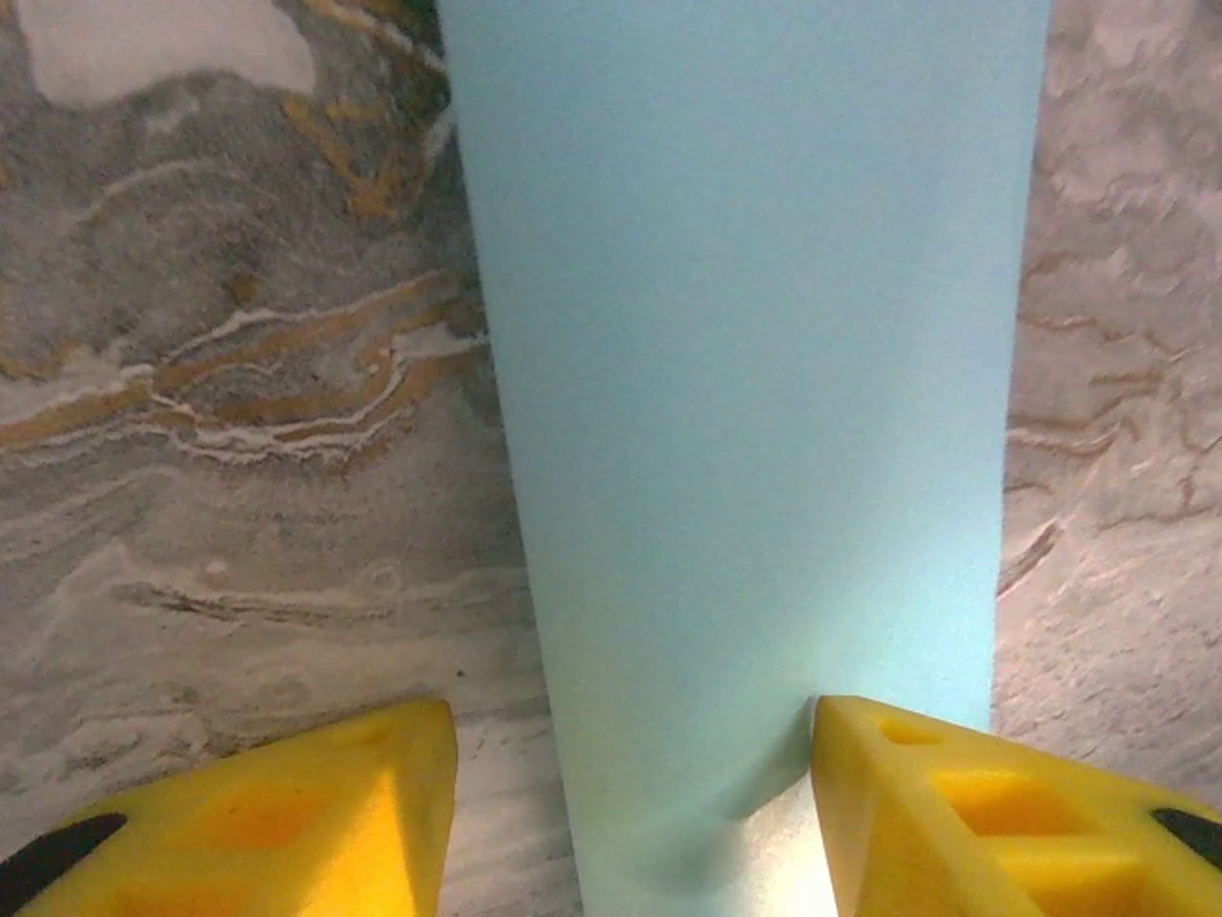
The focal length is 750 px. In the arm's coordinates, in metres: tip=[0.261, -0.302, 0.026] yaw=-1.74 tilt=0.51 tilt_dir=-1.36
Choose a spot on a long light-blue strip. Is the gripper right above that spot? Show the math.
Long light-blue strip: at (745, 383)
Where the gripper would land: (617, 725)
Error right in the picture ≈ 0.016 m
Error up in the picture ≈ 0.043 m
Picture right, in the arm's axes = (cos(yaw), sin(yaw)) = (cos(-1.74), sin(-1.74)) = (-0.168, -0.986)
Picture up, in the arm's axes = (-sin(yaw), cos(yaw)) = (0.986, -0.168)
Move = error right × picture right + error up × picture up = 0.016 × (-0.168, -0.986) + 0.043 × (0.986, -0.168) = (0.040, -0.023) m
Target = tip + move = (0.261, -0.302) + (0.040, -0.023) = (0.301, -0.325) m
Length of the move = √(0.040² + (-0.023)²) = 0.046 m
Lined up (within 0.02 m)? 0.046 ≥ 0.02, so no
